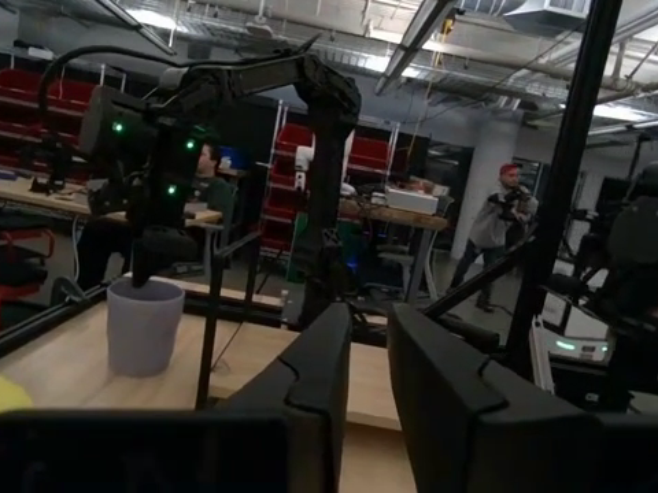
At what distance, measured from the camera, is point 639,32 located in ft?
10.03

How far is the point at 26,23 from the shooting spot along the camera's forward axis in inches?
164.85

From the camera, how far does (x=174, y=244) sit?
19.76 inches

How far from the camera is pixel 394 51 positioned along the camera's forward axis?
4294 millimetres

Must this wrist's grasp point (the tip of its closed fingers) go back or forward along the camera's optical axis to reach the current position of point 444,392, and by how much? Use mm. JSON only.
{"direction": "back", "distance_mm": 41}

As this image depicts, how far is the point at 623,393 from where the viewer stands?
74.0cm

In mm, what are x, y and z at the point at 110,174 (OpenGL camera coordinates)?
(-246, 81, -499)

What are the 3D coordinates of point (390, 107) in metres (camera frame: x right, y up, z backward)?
(0.630, 1.436, -4.586)

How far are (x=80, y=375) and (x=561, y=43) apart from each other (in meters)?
4.25

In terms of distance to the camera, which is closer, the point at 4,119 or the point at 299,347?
the point at 299,347

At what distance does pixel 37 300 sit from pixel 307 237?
7.671 feet

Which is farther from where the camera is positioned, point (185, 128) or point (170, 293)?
point (170, 293)

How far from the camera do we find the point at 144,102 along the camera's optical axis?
0.51 m

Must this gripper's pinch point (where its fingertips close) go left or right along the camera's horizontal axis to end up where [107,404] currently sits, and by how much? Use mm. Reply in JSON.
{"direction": "left", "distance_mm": 243}

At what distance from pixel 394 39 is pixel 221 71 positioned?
388.4 cm

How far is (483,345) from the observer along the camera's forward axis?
78.2cm

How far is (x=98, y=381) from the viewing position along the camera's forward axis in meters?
0.50

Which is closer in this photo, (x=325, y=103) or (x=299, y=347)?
(x=299, y=347)

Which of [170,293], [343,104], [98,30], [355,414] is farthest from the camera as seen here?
[98,30]

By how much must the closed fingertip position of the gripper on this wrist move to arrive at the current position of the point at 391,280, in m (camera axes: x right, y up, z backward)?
(0.381, -0.191, -2.681)

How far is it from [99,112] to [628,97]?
4.71 metres

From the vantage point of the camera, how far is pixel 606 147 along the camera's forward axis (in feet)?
14.12

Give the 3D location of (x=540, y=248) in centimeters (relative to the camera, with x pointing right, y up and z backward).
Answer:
(34.7, -0.3, -72.1)

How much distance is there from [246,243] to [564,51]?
417.8 centimetres

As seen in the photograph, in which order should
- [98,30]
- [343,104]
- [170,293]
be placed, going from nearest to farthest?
[170,293], [343,104], [98,30]

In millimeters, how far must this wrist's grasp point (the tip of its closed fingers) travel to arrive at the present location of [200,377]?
386

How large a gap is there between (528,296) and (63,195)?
6.969 ft
